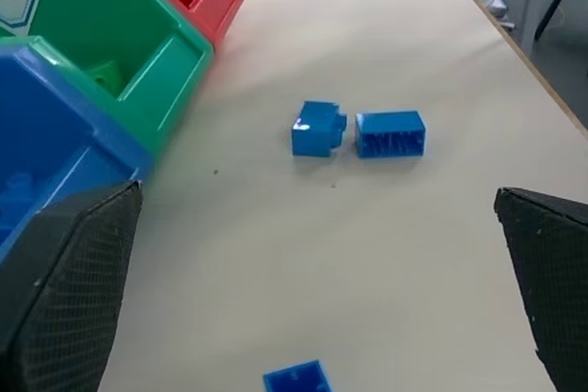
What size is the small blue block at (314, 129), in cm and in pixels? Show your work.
True size ≈ 2.9 cm
Opposite edges: (292, 129), (344, 129)
Size in the image = 344 - 292 = 52 px
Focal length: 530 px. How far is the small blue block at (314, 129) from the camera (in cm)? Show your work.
Distance = focal length × true size / size in the image = 530 × 2.9 / 52 = 29.6 cm
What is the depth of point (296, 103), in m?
0.33
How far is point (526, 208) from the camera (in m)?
0.09
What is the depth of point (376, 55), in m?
0.38
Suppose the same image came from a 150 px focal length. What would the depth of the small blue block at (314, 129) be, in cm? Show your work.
Distance = focal length × true size / size in the image = 150 × 2.9 / 52 = 8.4 cm
